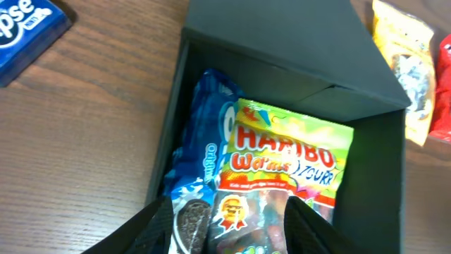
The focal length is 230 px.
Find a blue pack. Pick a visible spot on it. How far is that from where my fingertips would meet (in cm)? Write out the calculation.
Where the fingertips would meet: at (225, 208), depth ~ 9.5 cm
Blue pack: at (199, 156), depth ~ 17.1 cm
Forward = object depth - fingertip depth = 17.1 - 9.5 = 7.6 cm
Right of the fingertips ~ -2.0 cm
Down from the fingertips ~ -1.2 cm
Distance = sqrt(forward**2 + right**2 + down**2) = sqrt(7.6**2 + (-2.0)**2 + (-1.2)**2) = 7.9 cm
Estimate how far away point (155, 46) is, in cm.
22.1
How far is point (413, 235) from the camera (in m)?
0.280
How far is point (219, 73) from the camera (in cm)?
18.2
